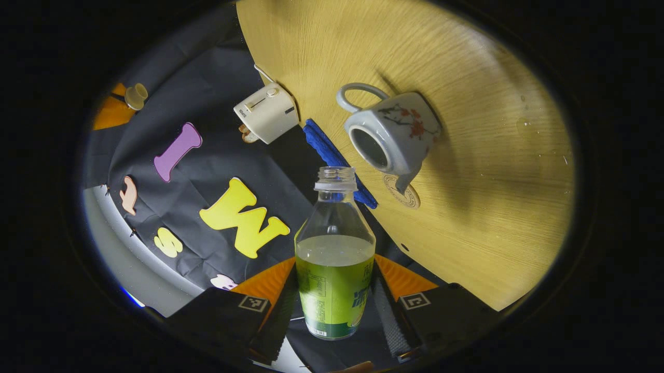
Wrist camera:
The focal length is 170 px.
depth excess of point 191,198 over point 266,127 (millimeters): 140
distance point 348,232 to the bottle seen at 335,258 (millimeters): 20
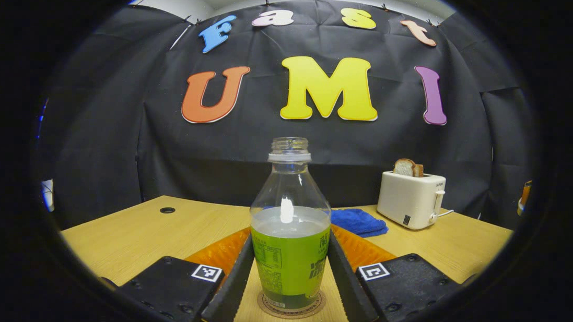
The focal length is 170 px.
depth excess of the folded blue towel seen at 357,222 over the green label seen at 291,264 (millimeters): 244
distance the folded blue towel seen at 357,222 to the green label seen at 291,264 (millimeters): 303
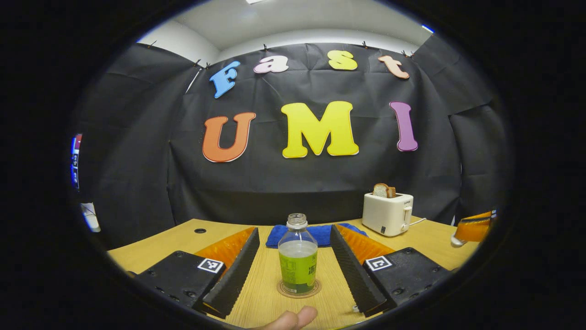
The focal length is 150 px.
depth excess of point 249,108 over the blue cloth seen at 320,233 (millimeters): 219
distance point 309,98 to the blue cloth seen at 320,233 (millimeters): 638
